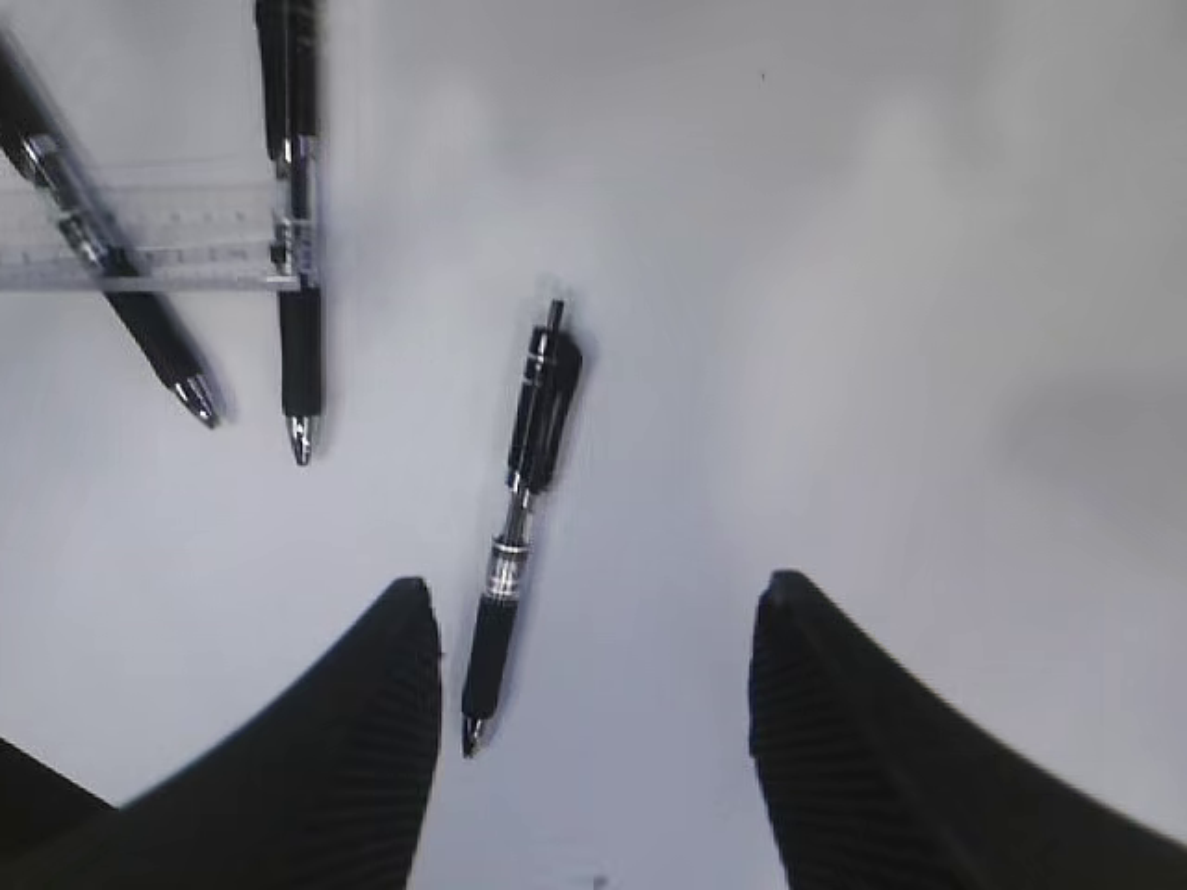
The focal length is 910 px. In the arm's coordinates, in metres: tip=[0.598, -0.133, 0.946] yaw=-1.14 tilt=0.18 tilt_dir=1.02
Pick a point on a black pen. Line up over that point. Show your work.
Black pen: at (522, 529)
Going straight down, the gripper lands at: (632, 358)
Gap right in the picture ≈ -0.032 m
Gap up in the picture ≈ -0.050 m
Picture right, in the arm's axes = (cos(yaw), sin(yaw)) = (cos(-1.14), sin(-1.14)) = (0.418, -0.909)
Picture up, in the arm's axes = (-sin(yaw), cos(yaw)) = (0.909, 0.418)
Move = gap right × picture right + gap up × picture up = -0.032 × (0.418, -0.909) + (-0.050) × (0.909, 0.418) = (-0.059, 0.008) m
Target = tip + move = (0.598, -0.133) + (-0.059, 0.008) = (0.539, -0.125) m
Length of the move = √((-0.059)² + 0.008²) = 0.060 m
Lined up before the move (within 0.02 m)? 0.060 ≥ 0.02, so no
